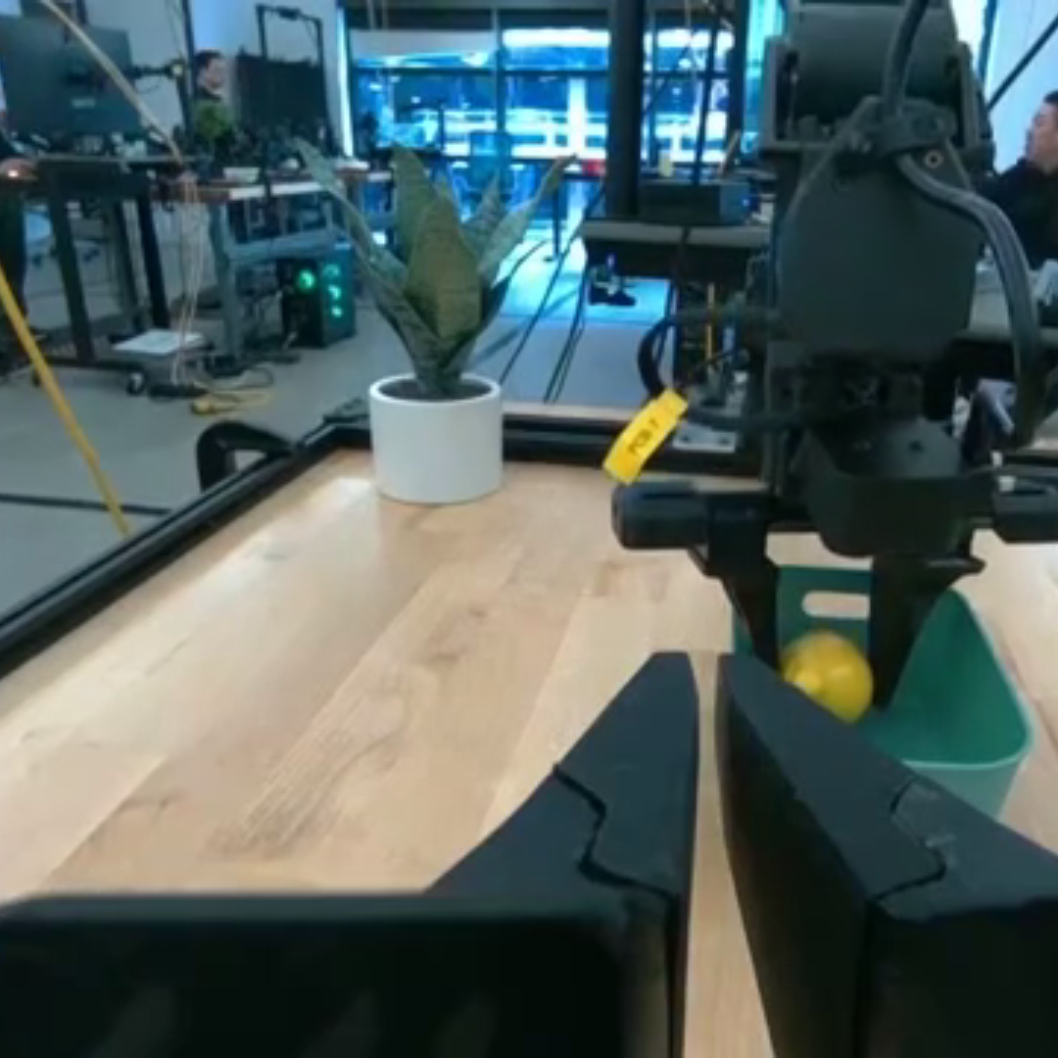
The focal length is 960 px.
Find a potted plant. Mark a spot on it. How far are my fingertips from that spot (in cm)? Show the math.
Where the fingertips would meet: at (713, 704), depth: about 11.0 cm
Potted plant: at (436, 289), depth: about 63.2 cm
Ahead = object depth - fingertip depth = 63.2 - 11.0 = 52.2 cm
Right of the fingertips: about -13.5 cm
Down from the fingertips: about -18.4 cm
Distance = sqrt(ahead^2 + right^2 + down^2) = sqrt(52.2^2 + (-13.5)^2 + (-18.4)^2) = 57.0 cm
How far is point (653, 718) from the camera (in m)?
0.087
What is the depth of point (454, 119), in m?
4.201
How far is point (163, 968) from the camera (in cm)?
3.6
